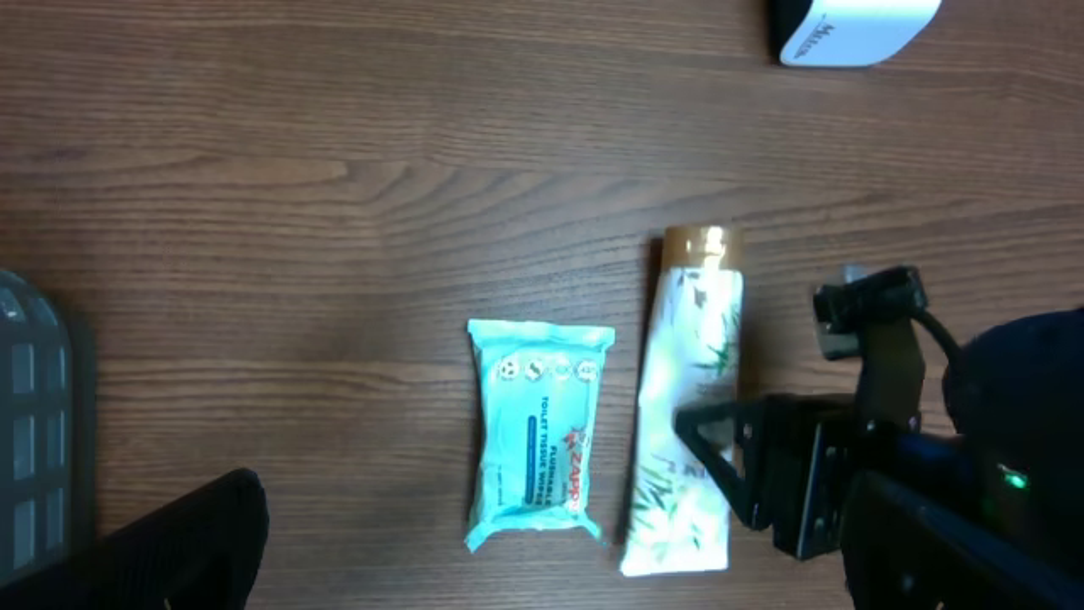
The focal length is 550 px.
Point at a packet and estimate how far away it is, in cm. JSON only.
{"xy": [539, 358], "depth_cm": 32.0}
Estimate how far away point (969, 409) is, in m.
0.165
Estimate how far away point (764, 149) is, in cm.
38.0
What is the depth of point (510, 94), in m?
0.357
